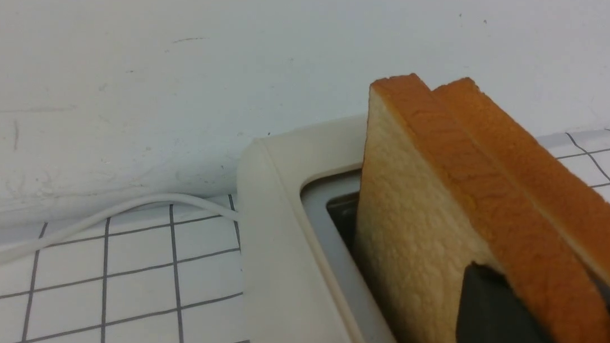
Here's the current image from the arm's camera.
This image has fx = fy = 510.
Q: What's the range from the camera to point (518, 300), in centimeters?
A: 9.4cm.
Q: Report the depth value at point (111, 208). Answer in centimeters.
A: Around 41.4cm.
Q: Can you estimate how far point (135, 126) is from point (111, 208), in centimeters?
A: I get 7.8cm.
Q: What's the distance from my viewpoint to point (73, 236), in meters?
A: About 0.399m.
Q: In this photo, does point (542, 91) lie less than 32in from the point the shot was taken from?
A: yes
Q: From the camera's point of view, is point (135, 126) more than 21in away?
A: no
